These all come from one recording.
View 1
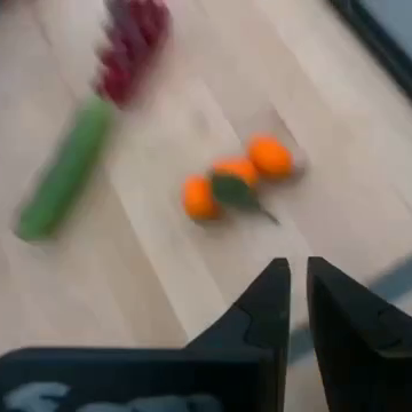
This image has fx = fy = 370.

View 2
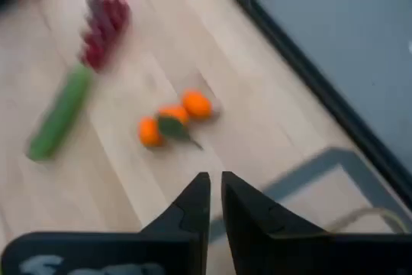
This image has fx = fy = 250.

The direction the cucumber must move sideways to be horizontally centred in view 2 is right.
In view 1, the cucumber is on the left.
